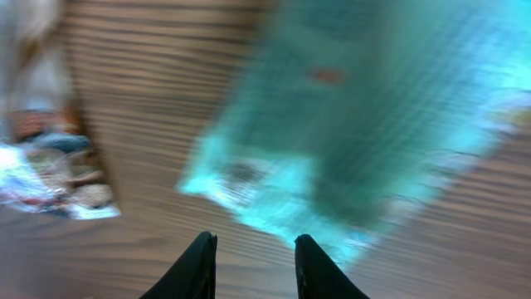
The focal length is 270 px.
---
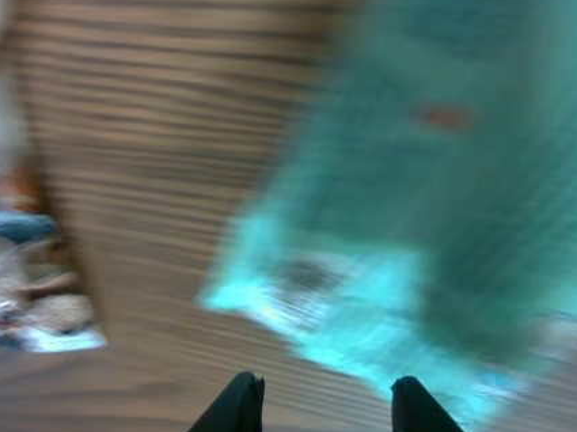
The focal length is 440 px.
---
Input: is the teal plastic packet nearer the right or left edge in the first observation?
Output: Right.
